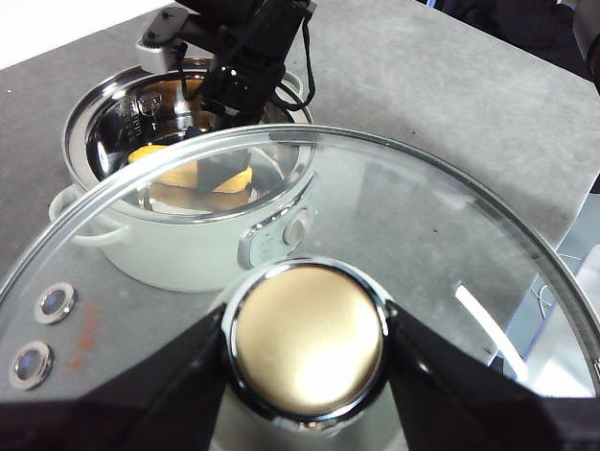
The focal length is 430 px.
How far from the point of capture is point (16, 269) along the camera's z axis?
17.4 cm

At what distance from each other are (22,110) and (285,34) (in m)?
0.45

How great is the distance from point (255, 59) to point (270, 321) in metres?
0.32

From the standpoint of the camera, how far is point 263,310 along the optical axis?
0.11 m

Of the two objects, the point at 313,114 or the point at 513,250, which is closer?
the point at 513,250

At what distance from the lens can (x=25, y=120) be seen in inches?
23.92

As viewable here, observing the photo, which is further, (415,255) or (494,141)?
(494,141)

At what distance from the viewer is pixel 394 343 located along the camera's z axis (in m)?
0.11

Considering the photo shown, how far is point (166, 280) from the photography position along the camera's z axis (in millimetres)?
386

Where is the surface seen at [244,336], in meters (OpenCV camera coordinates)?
(-0.013, 0.027, 0.105)

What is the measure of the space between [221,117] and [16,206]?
0.28 m

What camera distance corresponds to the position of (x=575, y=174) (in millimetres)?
637

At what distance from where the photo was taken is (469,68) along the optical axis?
0.79 m

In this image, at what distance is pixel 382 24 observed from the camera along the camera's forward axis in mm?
854

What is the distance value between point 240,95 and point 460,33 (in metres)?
0.64

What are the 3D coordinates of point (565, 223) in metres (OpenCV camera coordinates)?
(0.353, -0.003, 0.576)

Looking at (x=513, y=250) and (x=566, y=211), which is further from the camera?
(x=566, y=211)
